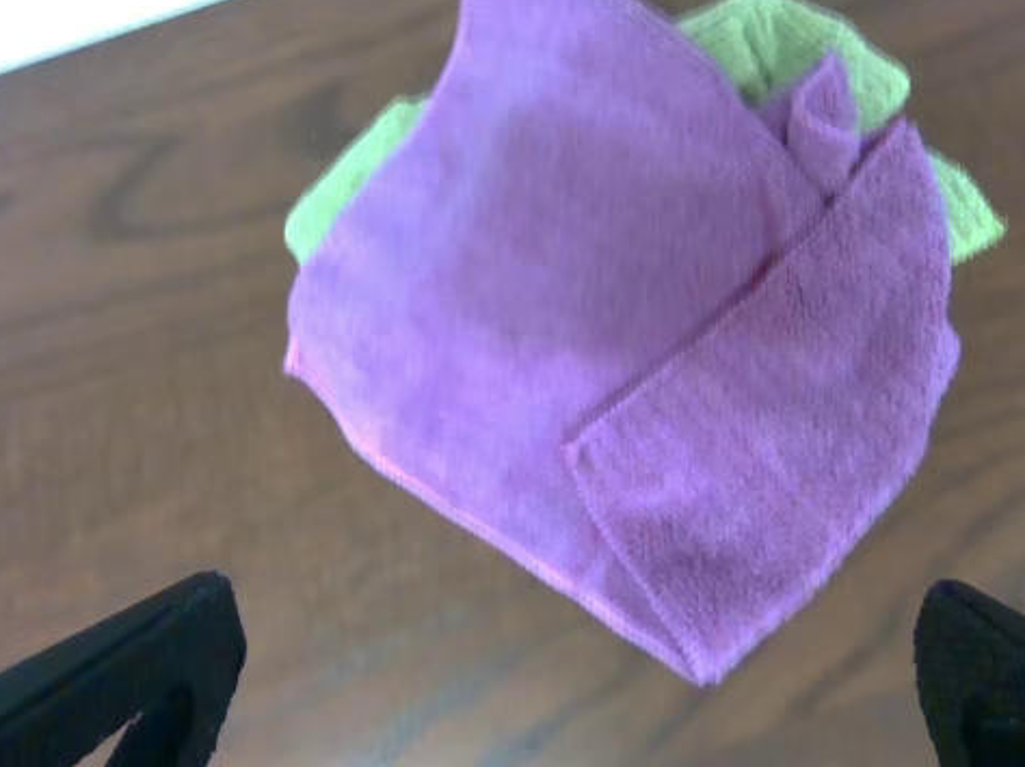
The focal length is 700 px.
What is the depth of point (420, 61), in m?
0.296
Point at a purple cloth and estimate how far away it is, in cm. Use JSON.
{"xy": [621, 359], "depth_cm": 24.4}
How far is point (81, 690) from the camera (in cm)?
6.6
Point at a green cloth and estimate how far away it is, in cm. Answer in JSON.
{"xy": [773, 42], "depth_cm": 24.7}
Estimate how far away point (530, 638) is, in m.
0.235
